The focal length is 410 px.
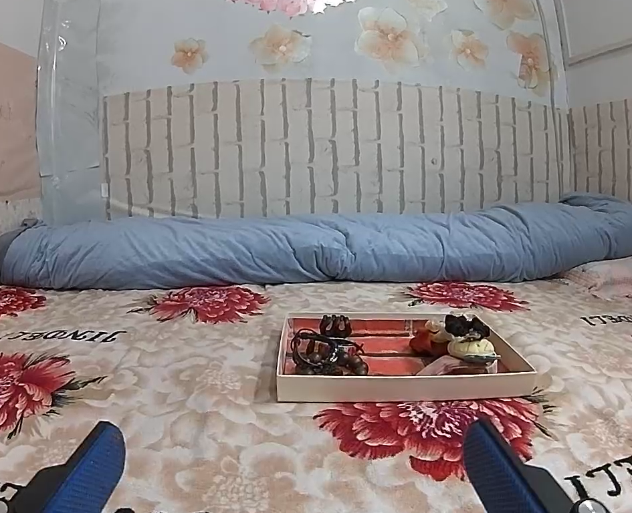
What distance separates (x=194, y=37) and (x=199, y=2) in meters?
0.155

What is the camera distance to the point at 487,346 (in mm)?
500

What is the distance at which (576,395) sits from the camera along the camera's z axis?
443 mm

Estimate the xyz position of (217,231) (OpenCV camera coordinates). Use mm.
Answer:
(-256, -69, 1064)

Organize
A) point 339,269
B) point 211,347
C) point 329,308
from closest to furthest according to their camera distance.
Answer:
point 211,347 < point 329,308 < point 339,269

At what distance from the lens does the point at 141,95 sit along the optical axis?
1316 mm

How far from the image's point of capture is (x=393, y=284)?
40.74 inches

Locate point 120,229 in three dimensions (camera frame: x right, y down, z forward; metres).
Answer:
(-0.532, -0.086, 1.048)

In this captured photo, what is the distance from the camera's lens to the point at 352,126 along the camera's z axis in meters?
1.411

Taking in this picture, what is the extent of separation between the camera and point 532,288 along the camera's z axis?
100.4cm

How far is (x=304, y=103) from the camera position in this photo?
138.4 cm

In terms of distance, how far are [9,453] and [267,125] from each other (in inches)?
50.11

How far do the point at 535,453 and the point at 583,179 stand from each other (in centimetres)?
148.9

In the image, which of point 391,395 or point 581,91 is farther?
point 581,91

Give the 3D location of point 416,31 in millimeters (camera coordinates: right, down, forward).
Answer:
(384, -864, 1372)

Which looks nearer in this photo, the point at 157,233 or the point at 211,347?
the point at 211,347

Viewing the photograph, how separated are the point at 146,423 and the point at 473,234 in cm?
96.4

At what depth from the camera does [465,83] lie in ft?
4.660

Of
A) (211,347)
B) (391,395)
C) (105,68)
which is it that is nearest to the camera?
(391,395)

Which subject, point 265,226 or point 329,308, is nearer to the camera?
point 329,308

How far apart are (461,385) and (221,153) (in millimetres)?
1171

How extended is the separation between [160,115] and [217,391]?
1174 mm

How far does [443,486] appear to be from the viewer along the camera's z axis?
307mm
